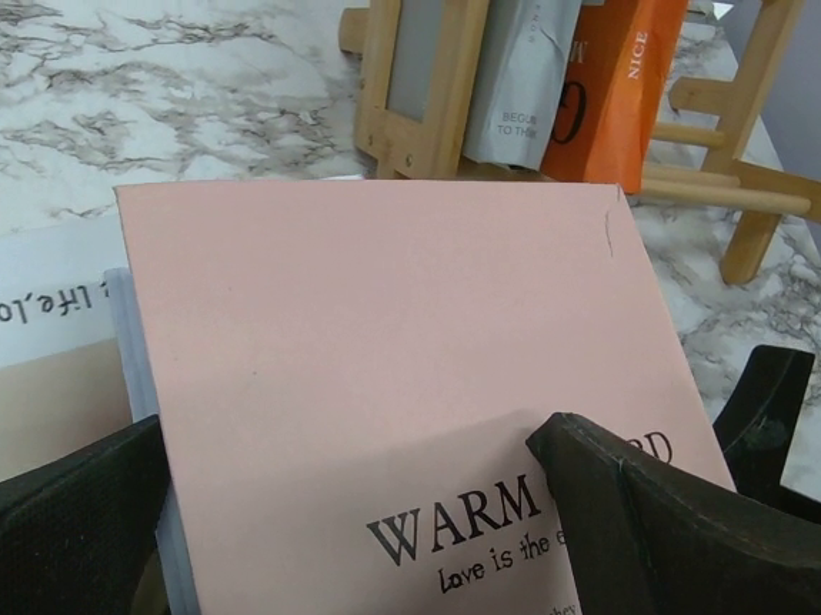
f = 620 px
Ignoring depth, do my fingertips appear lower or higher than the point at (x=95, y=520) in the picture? higher
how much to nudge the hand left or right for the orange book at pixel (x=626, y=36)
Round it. right by 0.12 meters
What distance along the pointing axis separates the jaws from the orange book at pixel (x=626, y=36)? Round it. 0.22 meters
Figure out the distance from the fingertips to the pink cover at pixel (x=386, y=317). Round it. 0.03 meters
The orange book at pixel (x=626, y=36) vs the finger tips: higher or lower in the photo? higher
